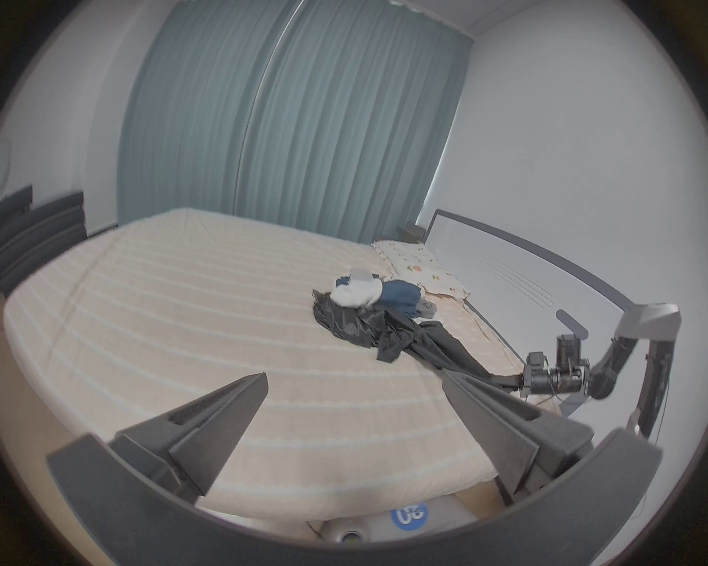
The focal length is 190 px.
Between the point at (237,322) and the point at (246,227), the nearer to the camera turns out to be the point at (237,322).
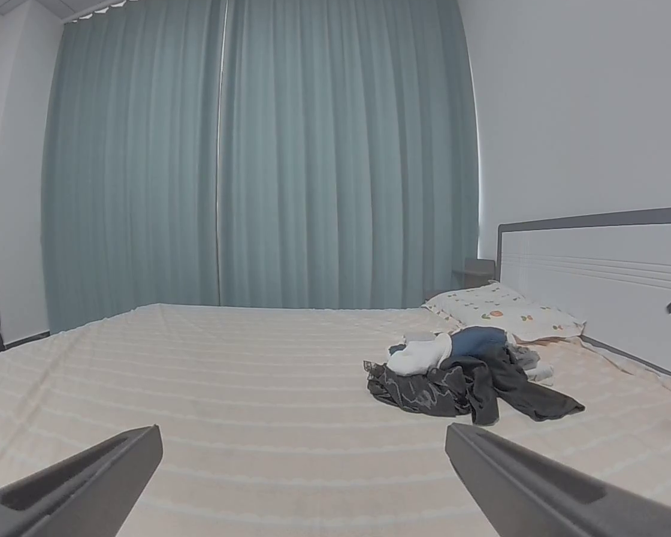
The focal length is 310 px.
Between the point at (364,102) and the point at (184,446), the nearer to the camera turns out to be the point at (184,446).
